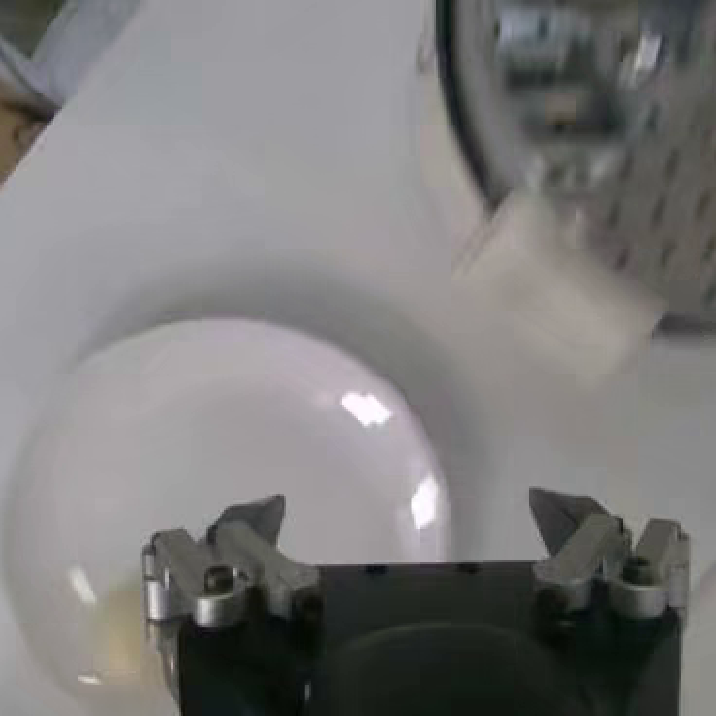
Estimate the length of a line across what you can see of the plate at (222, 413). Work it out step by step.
Physical size ~ 30.2 cm
Edges: (8, 587), (398, 393)
Apparent size = sqrt((398 - 8)**2 + (587 - 393)**2) = 436 px
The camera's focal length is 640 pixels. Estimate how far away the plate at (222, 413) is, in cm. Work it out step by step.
Depth = focal length * physical size / apparent size = 640 * 30.2 / 436 = 44.3 cm
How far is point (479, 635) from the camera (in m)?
0.138
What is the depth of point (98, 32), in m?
0.869
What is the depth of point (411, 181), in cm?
46.1
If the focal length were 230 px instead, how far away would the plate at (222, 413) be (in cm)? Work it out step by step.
Depth = focal length * physical size / apparent size = 230 * 30.2 / 436 = 15.9 cm
